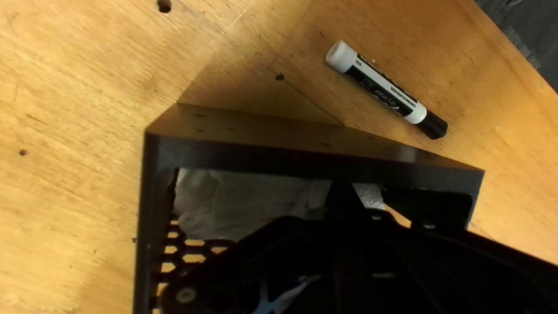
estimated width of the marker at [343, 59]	1.6 cm.
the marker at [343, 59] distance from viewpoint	22.8 cm.
